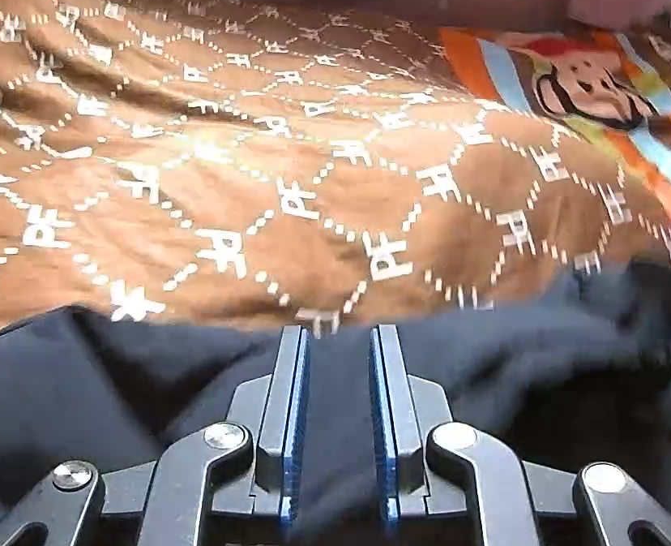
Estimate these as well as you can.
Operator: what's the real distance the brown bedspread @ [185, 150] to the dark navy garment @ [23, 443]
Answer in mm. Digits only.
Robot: 246
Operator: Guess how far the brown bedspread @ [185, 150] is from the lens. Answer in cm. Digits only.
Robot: 33.8
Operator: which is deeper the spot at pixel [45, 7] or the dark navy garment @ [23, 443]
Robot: spot at pixel [45, 7]
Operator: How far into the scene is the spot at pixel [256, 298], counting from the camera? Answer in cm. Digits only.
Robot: 27.7
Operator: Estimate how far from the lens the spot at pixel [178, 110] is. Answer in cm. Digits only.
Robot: 40.9
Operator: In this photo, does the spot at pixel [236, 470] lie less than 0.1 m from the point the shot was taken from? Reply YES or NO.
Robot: YES
